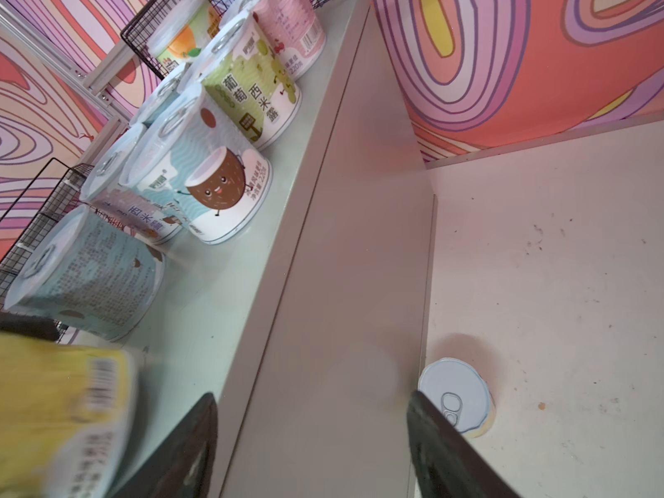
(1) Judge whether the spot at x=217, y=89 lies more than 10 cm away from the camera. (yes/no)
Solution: Yes.
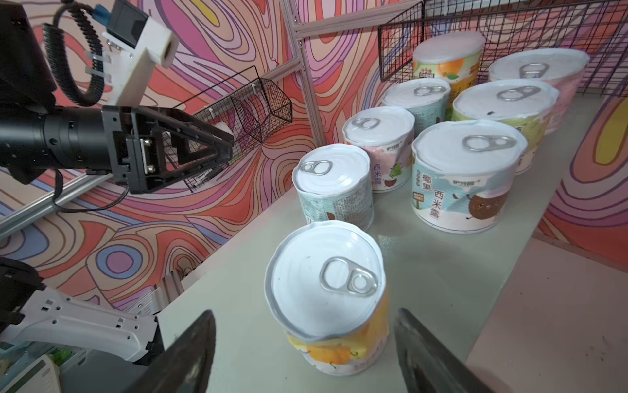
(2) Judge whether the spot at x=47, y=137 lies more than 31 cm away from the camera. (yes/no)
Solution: No.
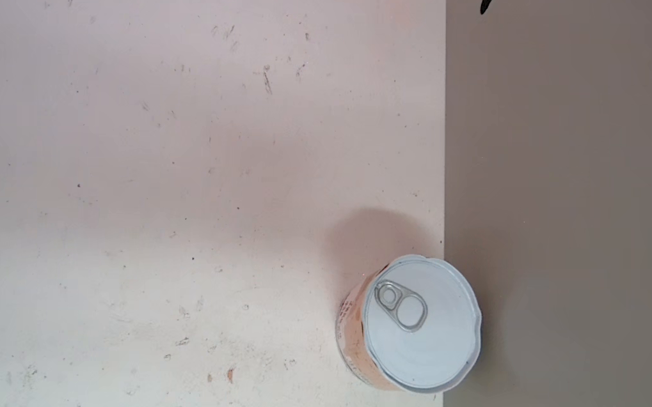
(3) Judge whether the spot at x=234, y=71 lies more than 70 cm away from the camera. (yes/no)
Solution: No.
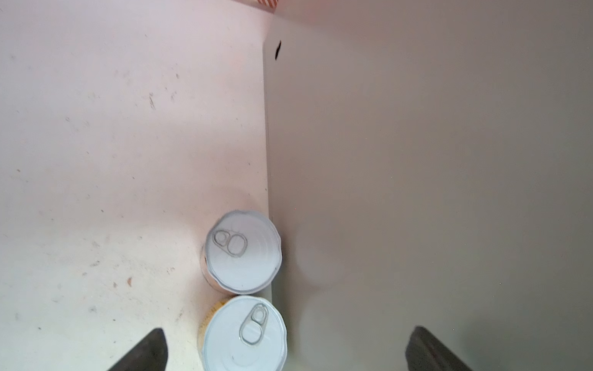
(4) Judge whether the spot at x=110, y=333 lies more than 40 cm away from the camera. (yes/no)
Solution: No.
